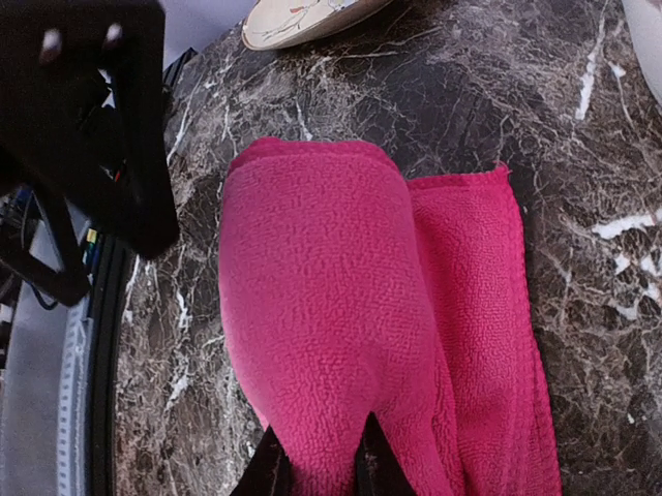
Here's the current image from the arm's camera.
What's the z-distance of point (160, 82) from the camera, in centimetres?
9.0 cm

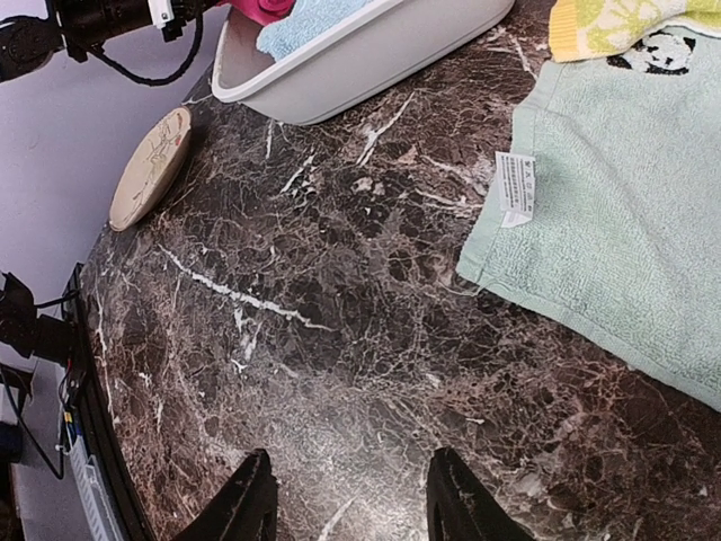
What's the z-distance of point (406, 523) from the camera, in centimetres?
15.7 cm

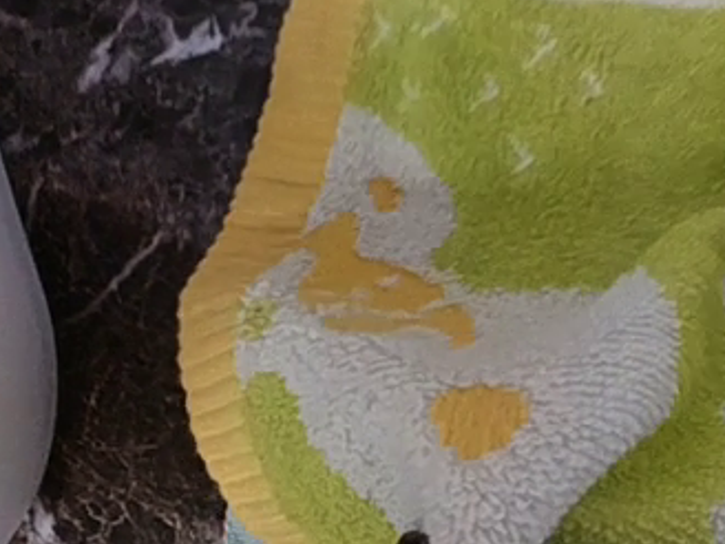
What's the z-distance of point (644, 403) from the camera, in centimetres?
10.2 cm

